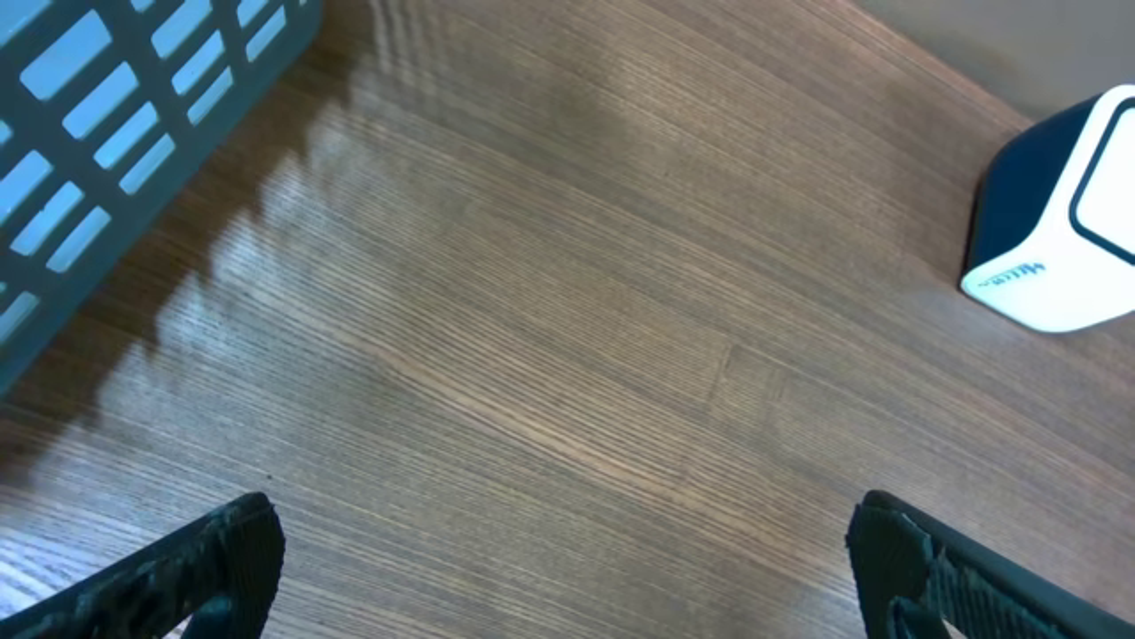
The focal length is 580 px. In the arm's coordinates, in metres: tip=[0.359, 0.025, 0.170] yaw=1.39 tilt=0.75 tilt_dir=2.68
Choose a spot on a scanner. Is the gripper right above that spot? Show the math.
Scanner: pixel (1064, 224)
Going straight down, the gripper lands at: (465, 492)
Offset right in the image ≈ 0.322 m
Offset up in the image ≈ 0.146 m
Image right, in the arm's axes = (cos(yaw), sin(yaw)) = (cos(1.39), sin(1.39)) = (0.180, 0.984)
Image up, in the arm's axes = (-sin(yaw), cos(yaw)) = (-0.984, 0.180)
Move = offset right × image right + offset up × image up = 0.322 × (0.180, 0.984) + 0.146 × (-0.984, 0.180) = (-0.086, 0.343) m
New position = tip + move = (0.359, 0.025) + (-0.086, 0.343) = (0.273, 0.368) m
Length of the move = √((-0.086)² + 0.343²) = 0.354 m
Lined up (within 0.02 m)? 0.354 ≥ 0.02, so no
